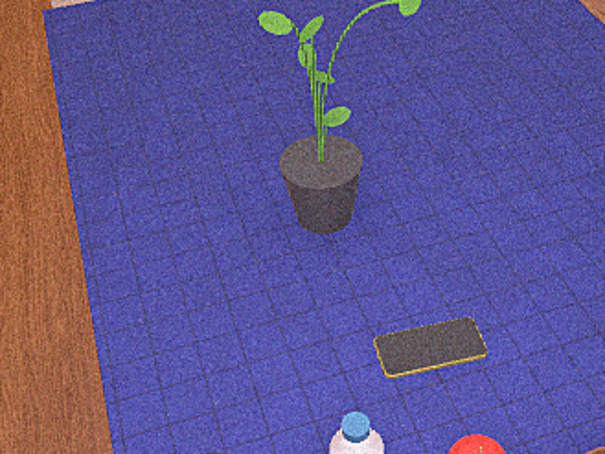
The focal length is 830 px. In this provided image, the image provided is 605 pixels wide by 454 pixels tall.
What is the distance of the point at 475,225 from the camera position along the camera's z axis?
4.201 ft

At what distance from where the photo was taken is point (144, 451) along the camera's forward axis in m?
1.043

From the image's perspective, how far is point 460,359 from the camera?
1095mm

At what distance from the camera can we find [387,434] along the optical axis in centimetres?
103.2

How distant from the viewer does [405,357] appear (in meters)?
1.103

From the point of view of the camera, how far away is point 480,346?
3.632 feet
